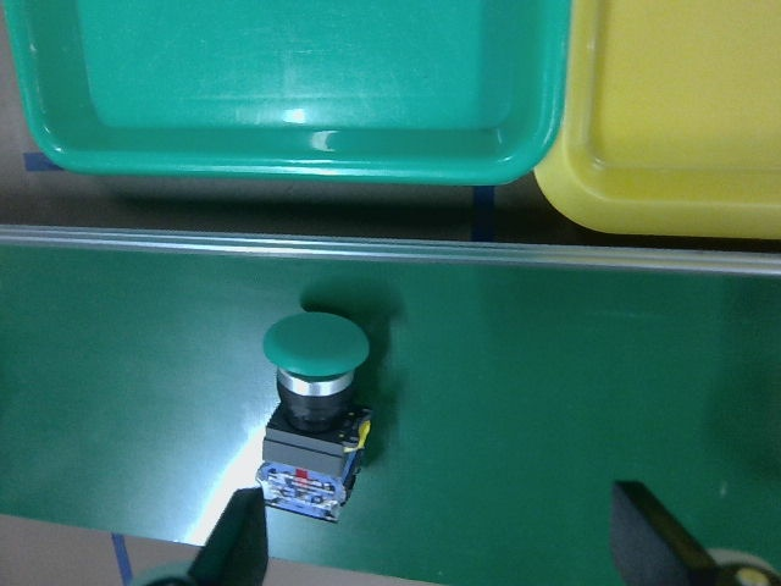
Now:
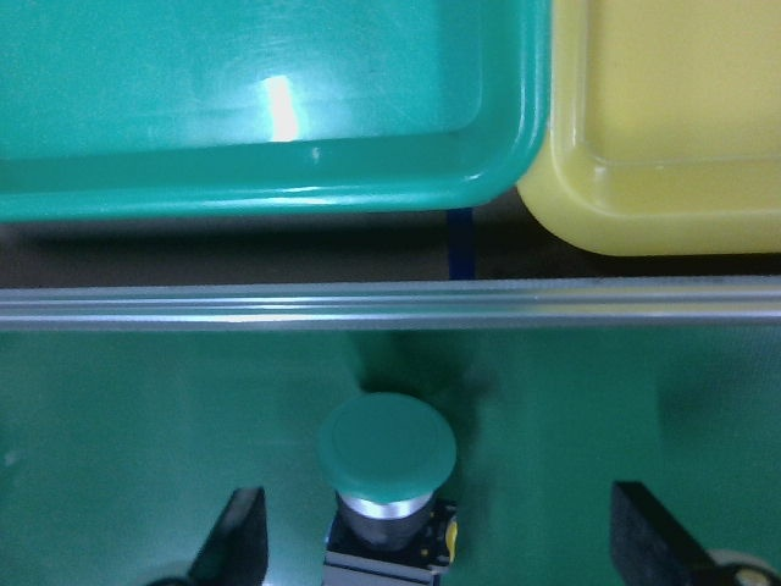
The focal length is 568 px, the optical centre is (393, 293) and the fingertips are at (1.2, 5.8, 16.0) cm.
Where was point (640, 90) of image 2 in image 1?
[635, 110]
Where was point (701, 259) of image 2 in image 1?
[681, 240]
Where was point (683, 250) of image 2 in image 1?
[666, 231]
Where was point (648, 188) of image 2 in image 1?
[638, 184]
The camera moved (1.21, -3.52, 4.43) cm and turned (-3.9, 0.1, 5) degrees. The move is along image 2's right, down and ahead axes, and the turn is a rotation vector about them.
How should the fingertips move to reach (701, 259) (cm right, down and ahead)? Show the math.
Same point in image 1: (681, 240)
Lens distortion: small
Without the rotation = (681, 240) rotated by (3.9, -0.1, -5) degrees = (675, 176)
Parallax in y = 176 - 259 = -83 px
Pixels from centre = 176 - 293 = -117 px
Depth = (focal length · move down - pixels from centre · move ahead) / parallax = (568 · (-3.52) - (-117) · 4.43) / (-83) = (-1999.36 - (-518.31)) / (-83) = -1481.05 / (-83) = 17.8 cm
Right of the camera = (x - centre x) · depth / focal length = (701 - 393) · 17.8 / 568 = 9.7 cm
Down from the camera = (y - centre y) · depth / focal length = (259 - 293) · 17.8 / 568 = -1.1 cm
From the fingertips = (right, down, depth) - fingertips = (9.7, -1.1, 17.8) - (1.2, 5.8, 16.0) = (8.5, -6.9, 1.8) cm
Between the fingers? no
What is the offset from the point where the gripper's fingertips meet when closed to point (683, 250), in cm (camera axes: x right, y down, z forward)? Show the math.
Same point in image 1: (666, 231)
Lens distortion: small
Without the rotation = (666, 231) rotated by (3.9, -0.1, -5) degrees = (660, 168)
Parallax in y = 168 - 250 = -82 px
Pixels from centre = 168 - 293 = -125 px
Depth = (focal length · move down - pixels from centre · move ahead) / parallax = (568 · (-3.52) - (-125) · 4.43) / (-82) = (-1999.36 - (-553.75)) / (-82) = -1445.61 / (-82) = 17.6 cm
Right of the camera = (x - centre x) · depth / focal length = (683 - 393) · 17.6 / 568 = 9.0 cm
Down from the camera = (y - centre y) · depth / focal length = (250 - 293) · 17.6 / 568 = -1.3 cm
From the fingertips = (right, down, depth) - fingertips = (9.0, -1.3, 17.6) - (1.2, 5.8, 16.0) = (7.8, -7.1, 1.6) cm
Between the fingers? no
